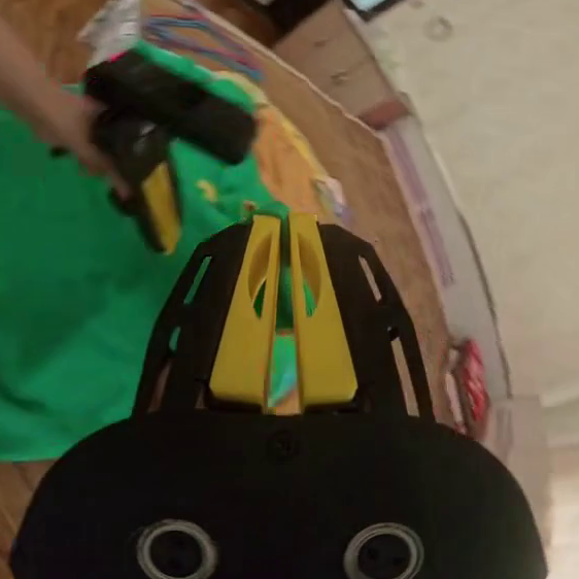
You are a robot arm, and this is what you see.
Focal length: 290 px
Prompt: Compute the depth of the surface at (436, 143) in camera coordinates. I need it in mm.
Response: It's about 1960 mm away.

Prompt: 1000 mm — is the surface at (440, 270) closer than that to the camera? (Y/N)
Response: N

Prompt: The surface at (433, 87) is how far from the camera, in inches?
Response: I'd estimate 72.2 in.

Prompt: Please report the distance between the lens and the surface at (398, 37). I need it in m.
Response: The camera is 1.845 m from the surface at (398, 37).

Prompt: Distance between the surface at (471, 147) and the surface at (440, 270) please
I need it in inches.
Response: It's about 39.7 in.

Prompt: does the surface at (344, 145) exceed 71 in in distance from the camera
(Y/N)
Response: N

